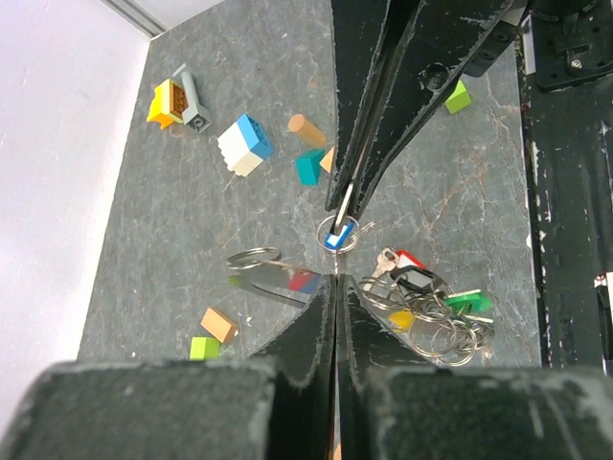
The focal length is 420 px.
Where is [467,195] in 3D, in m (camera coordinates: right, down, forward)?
(0.164, -0.035, 0.407)

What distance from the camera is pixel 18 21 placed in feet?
2.380

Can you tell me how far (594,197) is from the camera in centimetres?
33.9

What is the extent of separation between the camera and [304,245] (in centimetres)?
50.7

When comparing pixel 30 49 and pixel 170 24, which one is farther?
pixel 170 24

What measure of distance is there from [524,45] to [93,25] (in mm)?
784

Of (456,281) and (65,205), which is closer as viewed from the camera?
(456,281)

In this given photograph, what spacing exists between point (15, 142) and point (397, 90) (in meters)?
0.766

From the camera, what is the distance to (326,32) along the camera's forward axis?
1.958 feet

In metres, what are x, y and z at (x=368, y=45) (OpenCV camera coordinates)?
(0.019, -0.056, 0.124)

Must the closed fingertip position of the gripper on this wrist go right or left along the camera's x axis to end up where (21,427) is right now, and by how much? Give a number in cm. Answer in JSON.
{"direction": "left", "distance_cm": 3.3}

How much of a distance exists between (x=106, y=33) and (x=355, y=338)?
3.127ft

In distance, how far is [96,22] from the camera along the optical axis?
83.3cm

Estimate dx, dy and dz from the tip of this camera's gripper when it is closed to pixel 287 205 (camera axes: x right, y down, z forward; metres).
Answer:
(-0.034, -0.051, 0.393)

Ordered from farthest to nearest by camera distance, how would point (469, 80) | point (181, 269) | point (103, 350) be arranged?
point (103, 350), point (181, 269), point (469, 80)

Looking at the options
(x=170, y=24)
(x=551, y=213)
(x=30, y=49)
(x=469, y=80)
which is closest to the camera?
(x=551, y=213)

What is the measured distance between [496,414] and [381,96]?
4.82 inches

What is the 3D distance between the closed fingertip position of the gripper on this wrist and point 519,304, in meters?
0.273

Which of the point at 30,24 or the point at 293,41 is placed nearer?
the point at 293,41

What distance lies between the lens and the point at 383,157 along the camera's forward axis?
0.151 meters

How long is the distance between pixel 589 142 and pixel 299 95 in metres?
0.373

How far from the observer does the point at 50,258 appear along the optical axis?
730 millimetres

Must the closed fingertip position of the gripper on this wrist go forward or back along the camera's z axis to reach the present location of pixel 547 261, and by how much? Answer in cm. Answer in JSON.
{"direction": "forward", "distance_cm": 19.8}

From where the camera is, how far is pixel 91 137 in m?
0.805

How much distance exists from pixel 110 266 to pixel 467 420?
78.8cm

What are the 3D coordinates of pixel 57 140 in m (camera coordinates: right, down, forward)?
(-0.431, -0.156, 0.758)

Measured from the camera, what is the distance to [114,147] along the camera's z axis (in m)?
0.831
